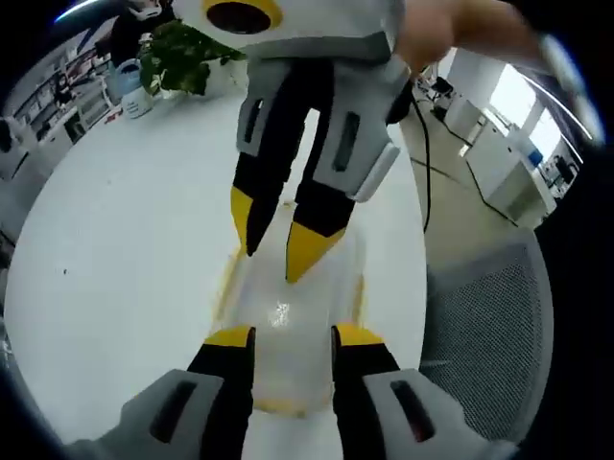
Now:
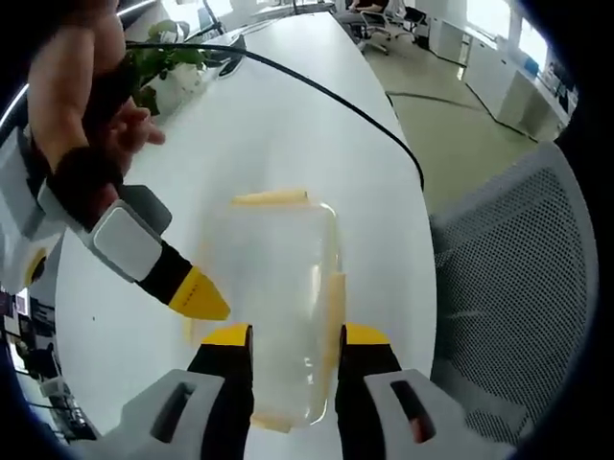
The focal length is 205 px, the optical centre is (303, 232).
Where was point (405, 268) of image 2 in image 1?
[406, 299]
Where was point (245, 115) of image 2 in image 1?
hidden
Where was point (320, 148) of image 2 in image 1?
hidden
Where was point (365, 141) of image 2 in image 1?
[390, 194]
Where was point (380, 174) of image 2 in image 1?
[398, 224]
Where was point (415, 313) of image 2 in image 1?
[410, 335]
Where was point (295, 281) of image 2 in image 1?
[323, 291]
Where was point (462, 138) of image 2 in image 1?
[449, 210]
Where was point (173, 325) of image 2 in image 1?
[176, 307]
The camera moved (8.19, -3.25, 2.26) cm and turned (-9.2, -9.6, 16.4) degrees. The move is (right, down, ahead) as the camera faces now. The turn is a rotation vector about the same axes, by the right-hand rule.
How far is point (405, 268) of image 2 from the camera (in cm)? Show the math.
Match in image 1: (406, 299)
Lens distortion: too large to triangulate
Depth ≈ 19.1 cm
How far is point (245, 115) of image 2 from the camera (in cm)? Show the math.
Match in image 1: hidden, so can't triangulate
Depth ≈ 32.2 cm
